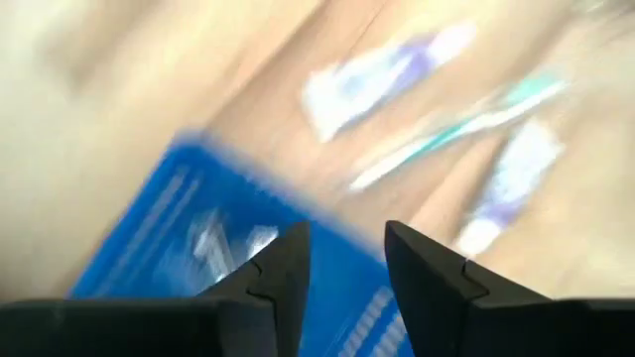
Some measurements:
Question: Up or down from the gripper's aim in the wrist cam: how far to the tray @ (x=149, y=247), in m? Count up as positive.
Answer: -0.044

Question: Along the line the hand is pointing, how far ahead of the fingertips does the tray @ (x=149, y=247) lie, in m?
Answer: 0.065

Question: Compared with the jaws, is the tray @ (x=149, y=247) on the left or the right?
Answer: left

